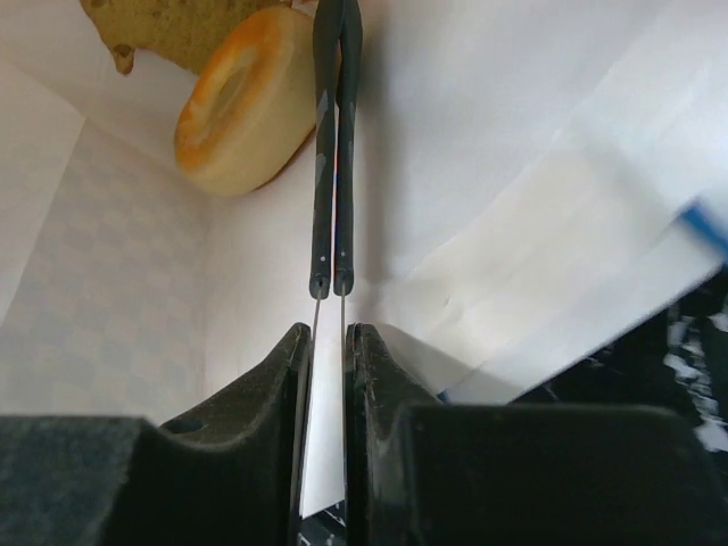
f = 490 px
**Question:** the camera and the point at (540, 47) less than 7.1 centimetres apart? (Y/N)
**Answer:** N

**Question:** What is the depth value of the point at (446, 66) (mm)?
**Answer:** 192 millimetres

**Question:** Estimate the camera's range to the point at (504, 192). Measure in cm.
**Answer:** 17.7 centimetres

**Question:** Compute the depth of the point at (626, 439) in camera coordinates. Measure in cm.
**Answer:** 3.3 centimetres

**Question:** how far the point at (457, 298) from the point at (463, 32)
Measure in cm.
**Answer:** 10.0 centimetres

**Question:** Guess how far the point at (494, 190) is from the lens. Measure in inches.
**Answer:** 7.1 inches

